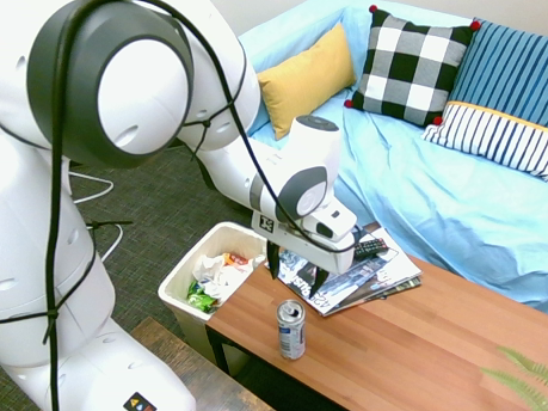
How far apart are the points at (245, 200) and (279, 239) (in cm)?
18.6
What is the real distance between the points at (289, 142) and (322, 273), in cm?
26.8
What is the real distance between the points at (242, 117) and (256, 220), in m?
0.42
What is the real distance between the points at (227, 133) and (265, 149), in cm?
21.9
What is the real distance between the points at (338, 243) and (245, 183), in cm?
19.6
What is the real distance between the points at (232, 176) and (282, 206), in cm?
9.1
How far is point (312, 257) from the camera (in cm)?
83.1
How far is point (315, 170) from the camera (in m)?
0.67
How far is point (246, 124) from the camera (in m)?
0.47
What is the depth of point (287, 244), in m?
0.85
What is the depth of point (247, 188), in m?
0.67
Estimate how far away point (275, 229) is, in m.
0.85
